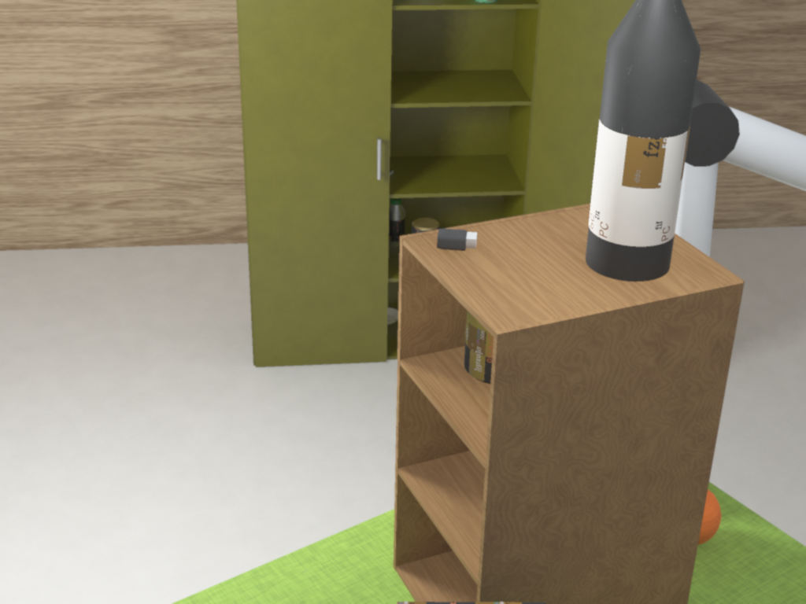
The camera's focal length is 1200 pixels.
how far away is the point at (175, 134) from the camera in this shot 3.69 m.
I'd like to know the distance between the plug at (456, 239) and the point at (376, 505). 1.55 m.
How far does the point at (175, 134) sit from the point at (271, 60)? 0.95 m.
